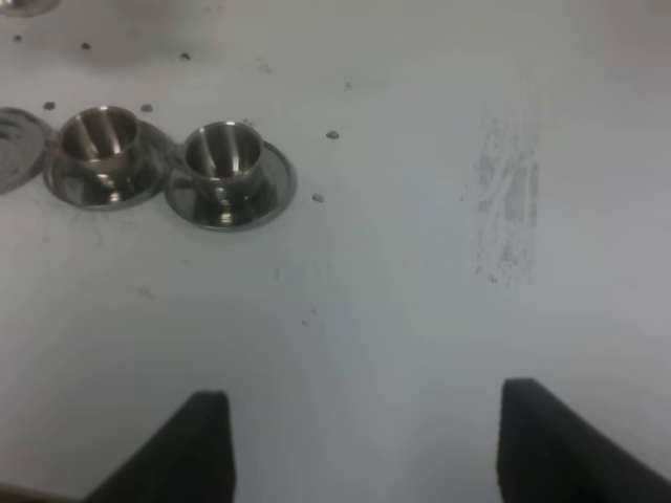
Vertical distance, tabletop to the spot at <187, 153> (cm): 4.0
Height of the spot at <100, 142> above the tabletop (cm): 2.5
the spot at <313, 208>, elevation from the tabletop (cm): 0.0
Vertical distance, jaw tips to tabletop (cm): 24.1
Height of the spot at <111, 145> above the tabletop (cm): 2.2
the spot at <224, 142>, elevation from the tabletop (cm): 3.3
